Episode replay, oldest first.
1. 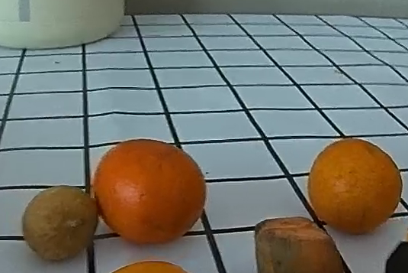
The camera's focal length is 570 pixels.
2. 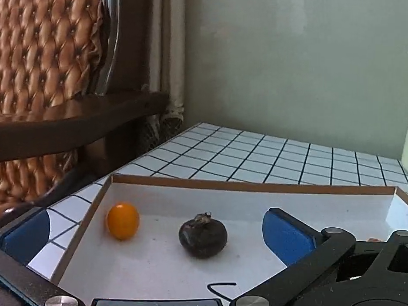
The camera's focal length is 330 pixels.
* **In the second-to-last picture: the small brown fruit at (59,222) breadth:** 2.8 cm
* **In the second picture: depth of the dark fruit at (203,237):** 26.7 cm
